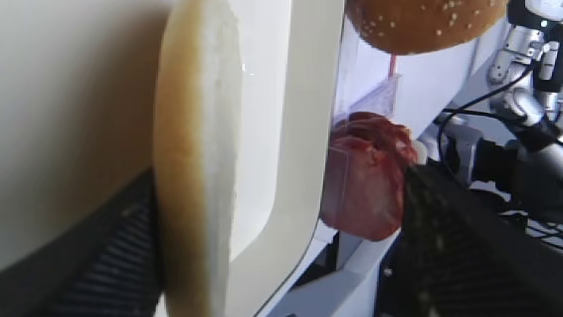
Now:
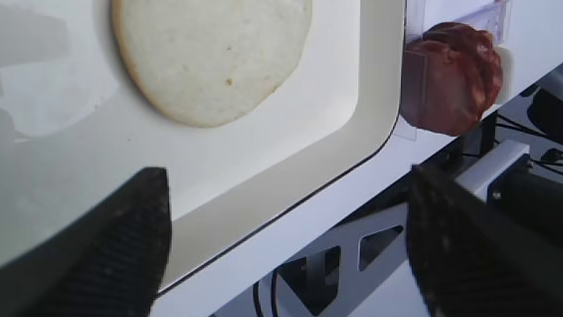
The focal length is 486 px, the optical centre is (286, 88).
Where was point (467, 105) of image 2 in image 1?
[390, 209]
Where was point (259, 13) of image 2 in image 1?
hidden
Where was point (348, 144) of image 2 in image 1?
[266, 258]
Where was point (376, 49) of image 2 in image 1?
[297, 147]
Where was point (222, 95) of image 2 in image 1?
hidden
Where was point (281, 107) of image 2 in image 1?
hidden
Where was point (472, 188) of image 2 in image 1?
[368, 267]
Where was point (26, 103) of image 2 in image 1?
out of view
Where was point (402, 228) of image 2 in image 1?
[296, 314]
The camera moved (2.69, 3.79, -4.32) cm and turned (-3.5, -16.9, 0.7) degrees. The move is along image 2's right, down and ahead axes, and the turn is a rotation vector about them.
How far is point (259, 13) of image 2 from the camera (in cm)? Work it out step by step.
In image 1: hidden, so can't triangulate
Depth ~ 20.8 cm
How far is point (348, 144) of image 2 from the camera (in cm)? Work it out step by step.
In image 1: (266, 258)
Lens distortion: small
Corrected for the turn = (266, 258) rotated by (3.5, 16.9, -0.7) degrees = (413, 229)
Parallax in y = 229 - 144 = 85 px
Pixels from centre = 229 - 88 = 141 px
Depth = (focal length * move down - pixels from centre * move ahead) / parallax = (486 * 3.79 - 141 * (-4.32)) / 85 = (1841.94 - (-609.12)) / 85 = 2451.06 / 85 = 28.8 cm
